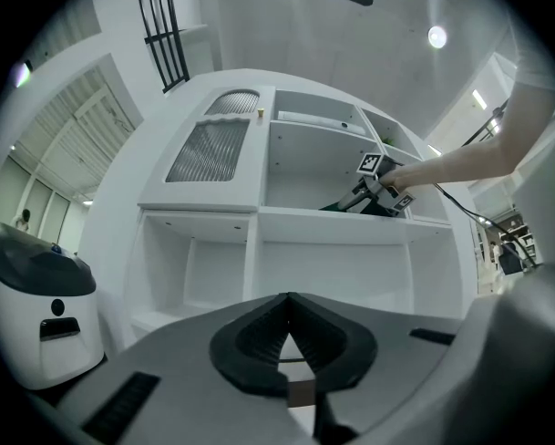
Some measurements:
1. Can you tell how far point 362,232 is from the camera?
0.358 m
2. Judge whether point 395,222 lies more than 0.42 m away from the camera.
no
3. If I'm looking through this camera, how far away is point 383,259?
0.477 m
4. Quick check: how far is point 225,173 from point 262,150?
0.104 m
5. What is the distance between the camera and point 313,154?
0.486 m
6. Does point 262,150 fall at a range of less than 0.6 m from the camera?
yes
